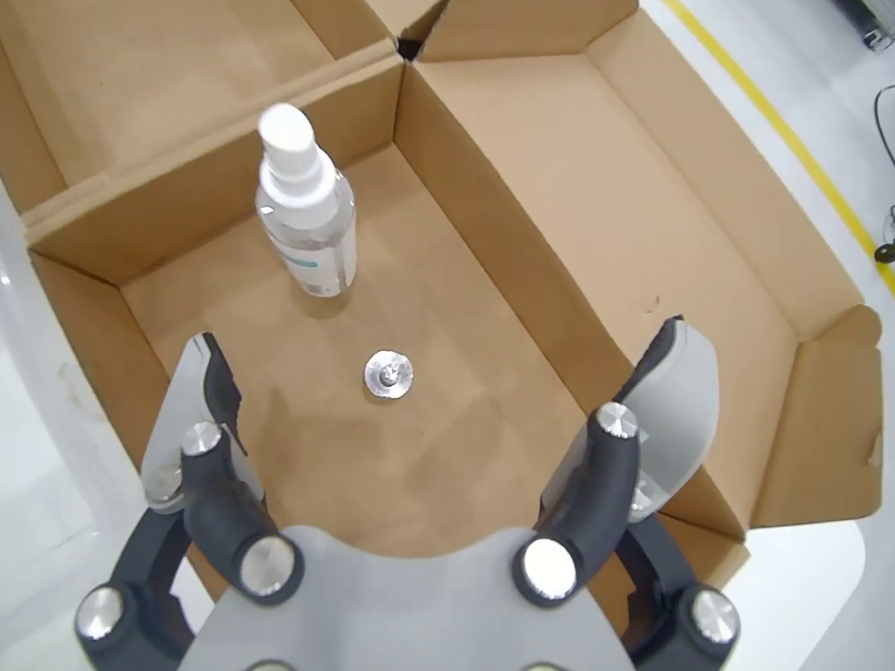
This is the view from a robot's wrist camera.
### Quick check: width of the small silver disc?
1. 31 millimetres
2. 47 millimetres
1.

